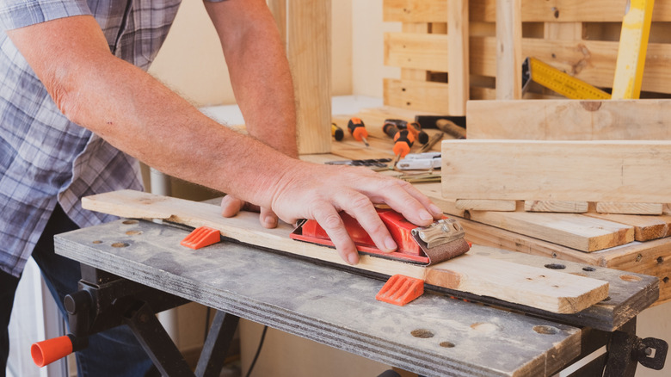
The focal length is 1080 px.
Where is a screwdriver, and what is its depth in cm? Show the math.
Location: (399, 139)
Edges: (390, 121), (406, 154)
Size in the image = √((406 − 390)² + (154 − 121)²) = 37 px
True size ≈ 7.0 cm
Distance = focal length × true size ÷ size in the image = 1080 × 7.0 ÷ 37 = 204.3 cm
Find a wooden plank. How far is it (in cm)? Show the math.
Location: (439, 276)
Edges: (86, 199), (602, 298)
Size in the image = √((602 − 86)² + (298 − 199)²) = 525 px
True size ≈ 58.4 cm
Distance = focal length × true size ÷ size in the image = 1080 × 58.4 ÷ 525 = 120.1 cm
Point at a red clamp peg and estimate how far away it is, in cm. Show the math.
Location: (201, 237)
Edges: (180, 244), (218, 233)
Size in the image = √((218 − 180)² + (244 − 233)²) = 40 px
True size ≈ 5.1 cm
Distance = focal length × true size ÷ size in the image = 1080 × 5.1 ÷ 40 = 137.7 cm
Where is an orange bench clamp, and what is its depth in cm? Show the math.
Location: (401, 290)
Edges: (375, 296), (423, 284)
Size in the image = √((423 − 375)² + (296 − 284)²) = 49 px
True size ≈ 5.5 cm
Distance = focal length × true size ÷ size in the image = 1080 × 5.5 ÷ 49 = 121.2 cm
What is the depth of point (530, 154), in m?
1.49
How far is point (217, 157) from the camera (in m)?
1.33
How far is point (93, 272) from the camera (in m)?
1.37
